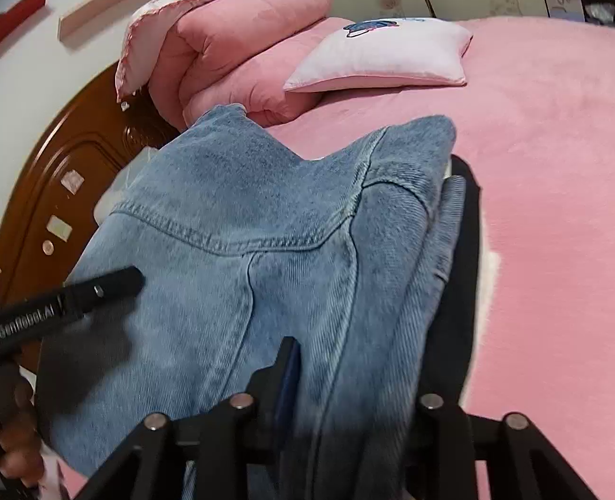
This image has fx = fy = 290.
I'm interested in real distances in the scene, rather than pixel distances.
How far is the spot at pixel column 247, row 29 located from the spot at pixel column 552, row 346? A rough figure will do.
0.81m
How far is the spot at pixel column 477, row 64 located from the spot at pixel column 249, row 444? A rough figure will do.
0.66m
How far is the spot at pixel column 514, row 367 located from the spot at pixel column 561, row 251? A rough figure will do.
0.10m
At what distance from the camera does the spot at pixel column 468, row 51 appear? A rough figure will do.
0.49m
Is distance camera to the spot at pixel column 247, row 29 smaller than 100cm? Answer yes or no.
yes
